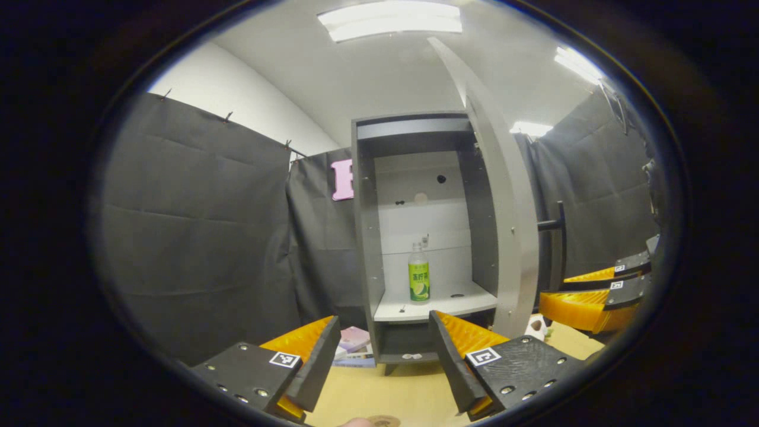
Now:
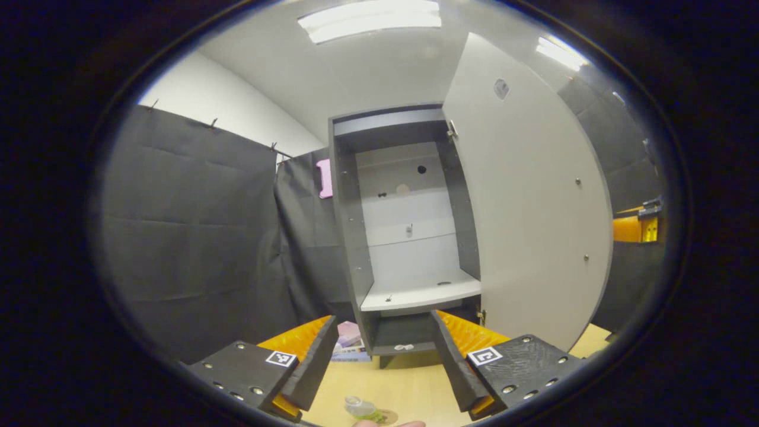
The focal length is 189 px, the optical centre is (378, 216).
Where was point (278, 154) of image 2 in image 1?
[293, 152]
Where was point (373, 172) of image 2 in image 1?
[392, 179]
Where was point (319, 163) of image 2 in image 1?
[334, 165]
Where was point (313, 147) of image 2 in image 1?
[328, 147]
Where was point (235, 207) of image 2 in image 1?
[246, 205]
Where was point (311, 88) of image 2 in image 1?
[328, 88]
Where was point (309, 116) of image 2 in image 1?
[325, 116]
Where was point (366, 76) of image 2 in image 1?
[384, 79]
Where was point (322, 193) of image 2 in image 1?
[336, 195]
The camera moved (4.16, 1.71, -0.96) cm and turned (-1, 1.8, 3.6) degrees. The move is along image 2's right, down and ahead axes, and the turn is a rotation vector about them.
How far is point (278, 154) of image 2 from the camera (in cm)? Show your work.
Match in image 1: (293, 152)
Lens distortion: too large to triangulate
Depth ≈ 130.6 cm
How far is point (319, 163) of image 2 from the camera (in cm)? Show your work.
Match in image 1: (334, 165)
Lens distortion: too large to triangulate
Depth ≈ 117.5 cm
